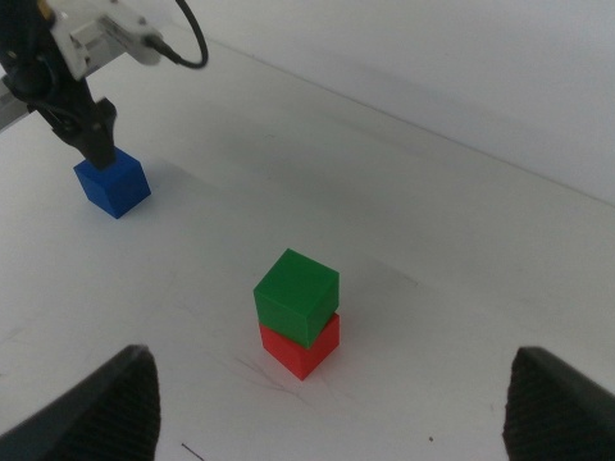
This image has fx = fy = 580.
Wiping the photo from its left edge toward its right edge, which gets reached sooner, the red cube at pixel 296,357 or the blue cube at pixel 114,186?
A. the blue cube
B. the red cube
A.
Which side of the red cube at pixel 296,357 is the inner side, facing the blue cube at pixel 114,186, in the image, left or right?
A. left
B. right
A.
